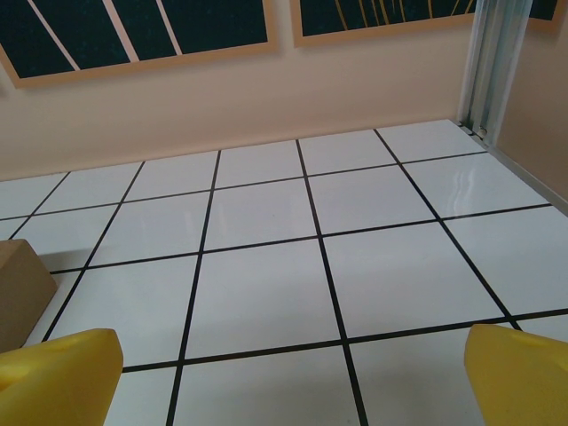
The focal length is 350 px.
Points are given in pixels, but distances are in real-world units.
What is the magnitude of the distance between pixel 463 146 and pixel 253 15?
28.2 centimetres

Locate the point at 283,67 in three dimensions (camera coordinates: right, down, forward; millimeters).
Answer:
(0, -187, 438)

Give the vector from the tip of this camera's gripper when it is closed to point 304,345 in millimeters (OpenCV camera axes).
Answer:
(11, 43, 117)

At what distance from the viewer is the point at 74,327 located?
24.2 cm

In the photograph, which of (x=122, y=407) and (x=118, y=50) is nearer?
(x=122, y=407)

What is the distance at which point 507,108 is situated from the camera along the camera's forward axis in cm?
43.4

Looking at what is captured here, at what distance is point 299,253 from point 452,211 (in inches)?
5.32

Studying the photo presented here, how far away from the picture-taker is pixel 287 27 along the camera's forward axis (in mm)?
413

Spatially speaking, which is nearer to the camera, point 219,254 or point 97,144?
point 219,254

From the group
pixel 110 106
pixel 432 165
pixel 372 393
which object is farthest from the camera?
pixel 110 106

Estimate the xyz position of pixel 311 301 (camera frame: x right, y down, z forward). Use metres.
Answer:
(0.019, 0.057, 0.237)

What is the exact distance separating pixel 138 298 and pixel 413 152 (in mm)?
311

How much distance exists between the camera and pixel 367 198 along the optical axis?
0.325 m

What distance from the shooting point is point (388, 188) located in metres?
0.335

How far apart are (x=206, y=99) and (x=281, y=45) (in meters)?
0.117

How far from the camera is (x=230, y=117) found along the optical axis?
469 millimetres

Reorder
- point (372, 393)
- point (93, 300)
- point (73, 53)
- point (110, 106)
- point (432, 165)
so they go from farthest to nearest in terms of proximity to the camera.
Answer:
1. point (110, 106)
2. point (73, 53)
3. point (432, 165)
4. point (93, 300)
5. point (372, 393)

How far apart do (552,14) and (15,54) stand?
59.3cm

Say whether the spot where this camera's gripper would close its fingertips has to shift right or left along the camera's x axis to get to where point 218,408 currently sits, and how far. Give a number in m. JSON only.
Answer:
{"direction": "left", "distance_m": 0.037}

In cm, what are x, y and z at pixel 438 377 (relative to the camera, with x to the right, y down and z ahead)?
(8.2, 8.5, 18.5)

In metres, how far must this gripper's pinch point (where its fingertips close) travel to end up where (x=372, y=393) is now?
0.116

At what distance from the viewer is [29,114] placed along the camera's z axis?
1.474 feet

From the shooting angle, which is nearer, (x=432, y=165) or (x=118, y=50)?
(x=432, y=165)

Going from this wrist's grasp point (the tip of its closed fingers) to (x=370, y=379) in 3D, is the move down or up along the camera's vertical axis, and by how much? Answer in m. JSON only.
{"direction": "down", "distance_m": 0.054}

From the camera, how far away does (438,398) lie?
17.6cm

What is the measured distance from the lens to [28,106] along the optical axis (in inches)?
17.47

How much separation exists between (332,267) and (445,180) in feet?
0.517
